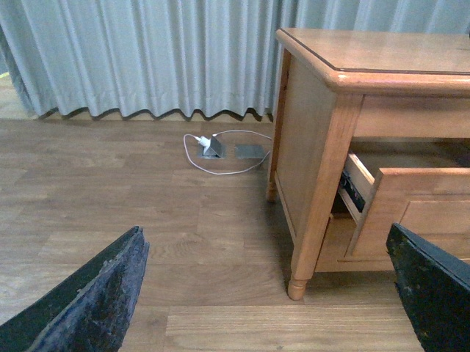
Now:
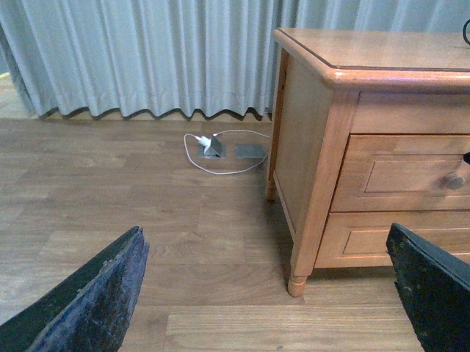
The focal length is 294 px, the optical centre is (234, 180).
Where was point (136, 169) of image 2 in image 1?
[135, 169]
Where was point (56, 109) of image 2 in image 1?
[56, 109]
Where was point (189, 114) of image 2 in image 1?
[188, 115]
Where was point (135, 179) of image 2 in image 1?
[135, 179]
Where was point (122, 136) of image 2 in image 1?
[121, 136]
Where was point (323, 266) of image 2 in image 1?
[324, 270]
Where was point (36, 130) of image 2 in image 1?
[35, 130]
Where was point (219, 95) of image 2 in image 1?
[218, 96]
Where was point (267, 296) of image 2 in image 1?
[267, 297]
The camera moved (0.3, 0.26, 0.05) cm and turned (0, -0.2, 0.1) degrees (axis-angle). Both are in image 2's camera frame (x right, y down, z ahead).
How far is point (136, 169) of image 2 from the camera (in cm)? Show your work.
In image 1: (135, 169)
Lens distortion: small
With the camera's turn undone = (135, 169) rotated by (0, 0.2, -0.1) degrees = (136, 169)
Shift in x = 136 - 136 = 0 px, too small to triangulate
Depth ~ 110.2 cm
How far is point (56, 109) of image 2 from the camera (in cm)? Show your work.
In image 1: (56, 109)
Lens distortion: small
With the camera's turn undone = (56, 109) rotated by (0, 0.2, -0.1) degrees = (57, 109)
Shift in x = 57 - 56 = 1 px, too small to triangulate
Depth ~ 148.2 cm
